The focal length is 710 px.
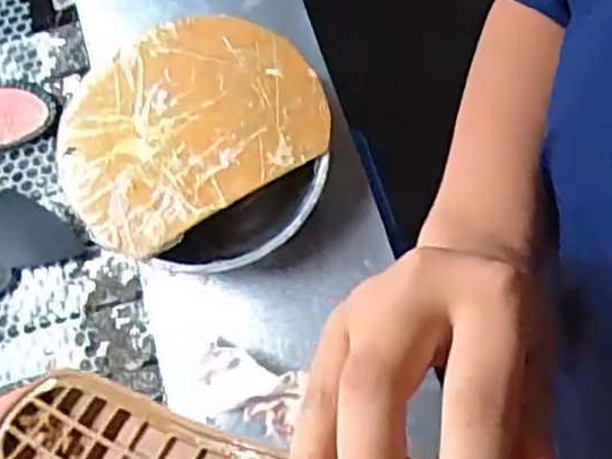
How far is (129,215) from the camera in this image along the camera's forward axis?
2.078 feet

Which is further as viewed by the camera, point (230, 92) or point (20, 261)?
point (20, 261)

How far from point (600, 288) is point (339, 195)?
1.569ft

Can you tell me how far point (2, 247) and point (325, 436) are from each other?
603 mm

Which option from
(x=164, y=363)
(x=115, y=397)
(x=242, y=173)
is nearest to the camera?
(x=115, y=397)

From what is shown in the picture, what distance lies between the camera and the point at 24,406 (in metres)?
0.340

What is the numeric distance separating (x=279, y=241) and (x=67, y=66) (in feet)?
1.175

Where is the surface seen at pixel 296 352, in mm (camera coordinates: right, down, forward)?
(-7, 111, 664)

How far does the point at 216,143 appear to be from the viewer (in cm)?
64.2

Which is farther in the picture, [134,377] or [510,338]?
[134,377]

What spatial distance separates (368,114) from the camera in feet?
3.543

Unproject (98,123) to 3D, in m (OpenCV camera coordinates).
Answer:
(-0.190, -0.098, 0.658)

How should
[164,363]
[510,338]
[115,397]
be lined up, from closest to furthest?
[510,338]
[115,397]
[164,363]

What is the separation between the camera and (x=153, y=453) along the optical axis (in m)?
0.300

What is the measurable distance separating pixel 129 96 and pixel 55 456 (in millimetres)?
411

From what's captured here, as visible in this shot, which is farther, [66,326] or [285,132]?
[66,326]

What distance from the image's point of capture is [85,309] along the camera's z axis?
0.713 meters

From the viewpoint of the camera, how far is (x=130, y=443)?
0.307 m

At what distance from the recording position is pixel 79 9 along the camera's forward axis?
31.49 inches

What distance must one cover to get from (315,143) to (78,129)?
21.8cm

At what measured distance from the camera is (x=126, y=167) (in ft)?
2.116

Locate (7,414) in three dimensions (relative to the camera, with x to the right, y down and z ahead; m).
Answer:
(-0.133, 0.082, 0.336)

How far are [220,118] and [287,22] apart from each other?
183 mm
